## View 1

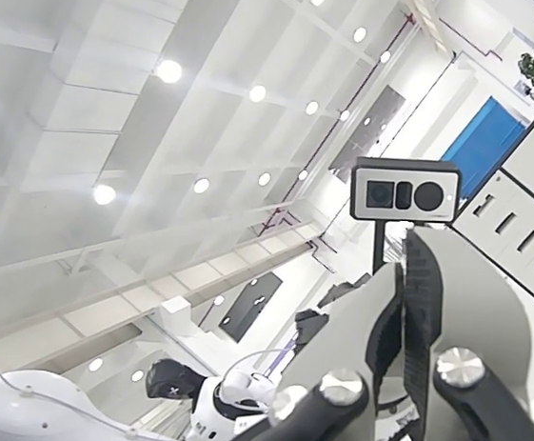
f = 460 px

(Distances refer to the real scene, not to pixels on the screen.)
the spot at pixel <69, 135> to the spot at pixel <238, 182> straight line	2.93 m
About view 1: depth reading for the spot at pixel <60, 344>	5.61 m
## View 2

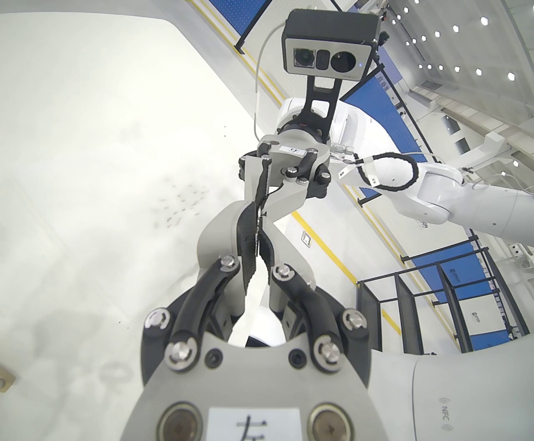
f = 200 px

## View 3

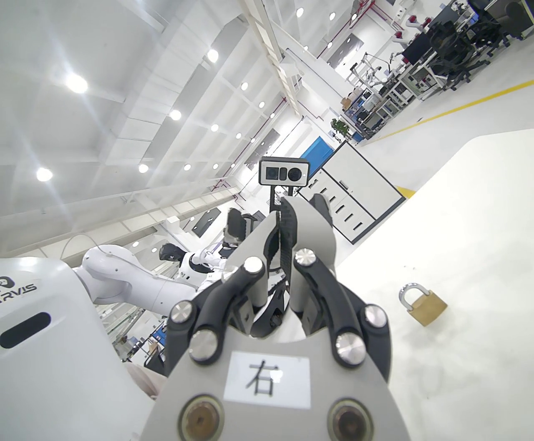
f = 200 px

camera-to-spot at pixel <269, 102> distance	6.26 m
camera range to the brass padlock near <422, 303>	0.26 m
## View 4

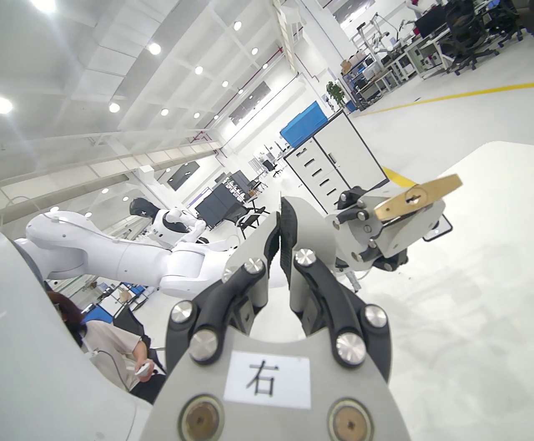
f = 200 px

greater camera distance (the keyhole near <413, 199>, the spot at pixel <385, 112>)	The spot at pixel <385, 112>
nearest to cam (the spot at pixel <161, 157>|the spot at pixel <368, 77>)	The spot at pixel <368, 77>
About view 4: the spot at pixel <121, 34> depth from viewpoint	2.87 m
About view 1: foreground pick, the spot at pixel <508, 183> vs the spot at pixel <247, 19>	The spot at pixel <508, 183>
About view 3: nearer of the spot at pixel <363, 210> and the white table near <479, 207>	The white table near <479, 207>
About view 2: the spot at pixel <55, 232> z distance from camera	0.19 m
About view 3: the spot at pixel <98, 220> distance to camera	4.08 m
